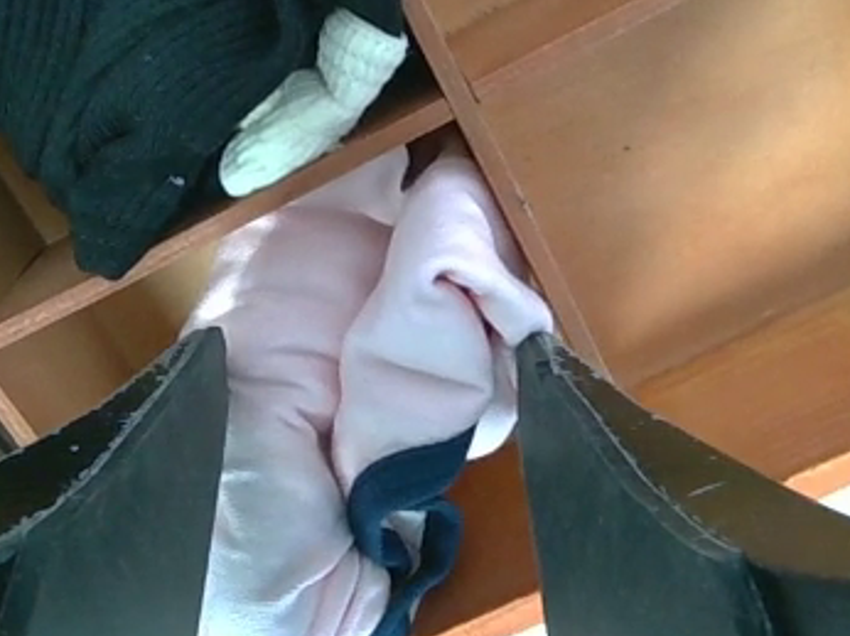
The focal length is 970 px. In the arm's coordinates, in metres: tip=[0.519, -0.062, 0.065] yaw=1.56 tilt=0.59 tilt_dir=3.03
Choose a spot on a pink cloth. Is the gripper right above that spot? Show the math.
Pink cloth: pixel (374, 305)
Spot straight below the gripper: (369, 345)
Offset right in the image: about 0.001 m
Offset up in the image: about 0.008 m
Image right, in the arm's axes = (cos(yaw), sin(yaw)) = (cos(1.56), sin(1.56)) = (0.011, 1.000)
Image up, in the arm's axes = (-sin(yaw), cos(yaw)) = (-1.000, 0.011)
Move = offset right * image right + offset up * image up = 0.001 * (0.011, 1.000) + 0.008 * (-1.000, 0.011) = (-0.008, 0.001) m
Goal = tip + move = (0.519, -0.062) + (-0.008, 0.001) = (0.511, -0.061) m
Length of the move = sqrt((-0.008)^2 + 0.001^2) = 0.008 m
Lined up (within 0.02 m)? 0.008 < 0.02, so yes
